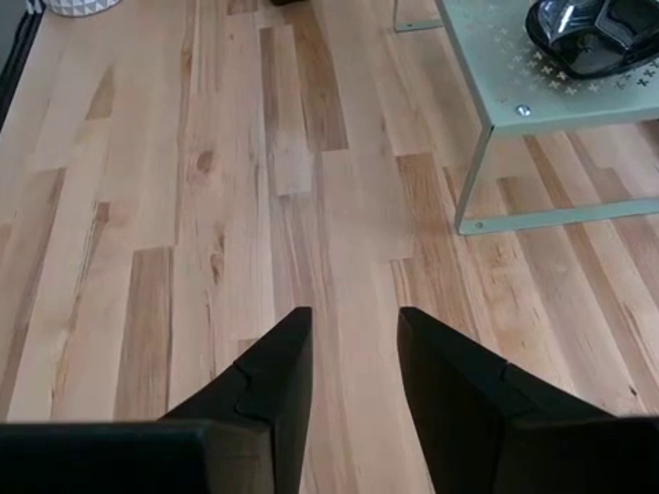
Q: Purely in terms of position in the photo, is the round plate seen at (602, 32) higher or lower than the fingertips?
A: higher
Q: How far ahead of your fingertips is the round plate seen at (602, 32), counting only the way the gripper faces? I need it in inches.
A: 8.8 inches
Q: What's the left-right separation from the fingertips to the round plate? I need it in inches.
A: right 6.8 inches
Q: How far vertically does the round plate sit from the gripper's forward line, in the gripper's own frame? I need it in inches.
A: up 3.4 inches
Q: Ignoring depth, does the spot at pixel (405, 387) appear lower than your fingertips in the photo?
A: yes
